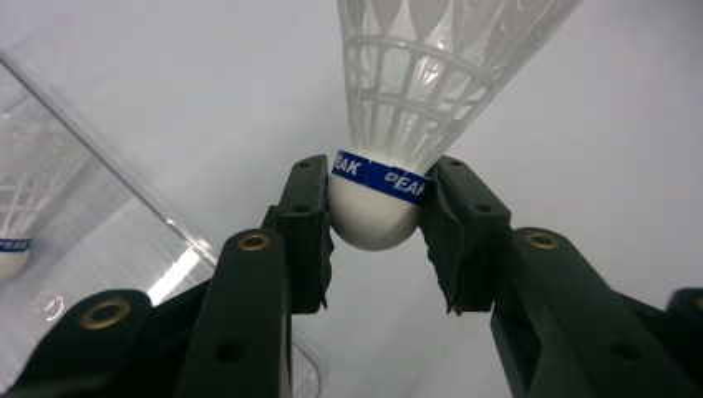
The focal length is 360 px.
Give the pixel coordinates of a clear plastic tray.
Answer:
(75,241)

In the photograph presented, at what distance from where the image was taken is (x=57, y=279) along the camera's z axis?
0.621 feet

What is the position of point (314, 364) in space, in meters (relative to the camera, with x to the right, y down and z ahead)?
(-0.019, 0.082, 0.179)

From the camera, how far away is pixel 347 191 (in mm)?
98

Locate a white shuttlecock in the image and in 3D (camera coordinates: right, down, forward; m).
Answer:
[415, 100], at (0.015, -0.024, 0.087)

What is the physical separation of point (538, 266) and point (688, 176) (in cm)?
23.6

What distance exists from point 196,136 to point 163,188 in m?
0.037

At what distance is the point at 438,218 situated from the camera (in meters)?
0.094

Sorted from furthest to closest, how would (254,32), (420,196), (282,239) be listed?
(254,32) > (420,196) > (282,239)

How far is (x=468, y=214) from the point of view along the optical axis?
0.080 metres

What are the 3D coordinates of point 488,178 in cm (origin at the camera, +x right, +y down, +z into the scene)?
(8.3, -1.3, 21.8)

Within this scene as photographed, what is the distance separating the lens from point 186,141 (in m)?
0.220

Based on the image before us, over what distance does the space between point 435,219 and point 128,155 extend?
200 mm

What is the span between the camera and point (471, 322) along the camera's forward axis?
189 mm

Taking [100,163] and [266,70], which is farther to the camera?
[266,70]

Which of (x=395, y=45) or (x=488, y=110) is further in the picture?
(x=488, y=110)

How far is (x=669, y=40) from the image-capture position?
0.261m

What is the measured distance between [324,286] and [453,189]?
0.040 meters

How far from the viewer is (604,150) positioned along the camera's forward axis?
0.228 metres
